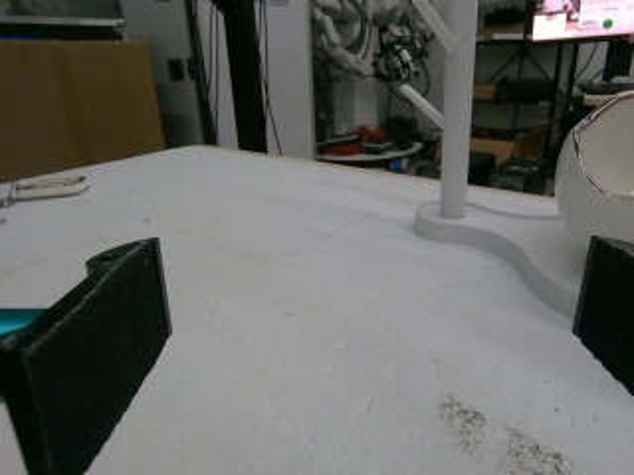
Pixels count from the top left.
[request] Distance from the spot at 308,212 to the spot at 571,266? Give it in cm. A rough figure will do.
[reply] 22 centimetres.
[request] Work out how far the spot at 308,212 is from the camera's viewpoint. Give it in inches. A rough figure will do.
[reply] 16 inches.
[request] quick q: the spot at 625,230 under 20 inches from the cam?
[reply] Yes.
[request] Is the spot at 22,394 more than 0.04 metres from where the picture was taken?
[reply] Yes.
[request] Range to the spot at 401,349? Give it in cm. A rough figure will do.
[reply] 21 centimetres.
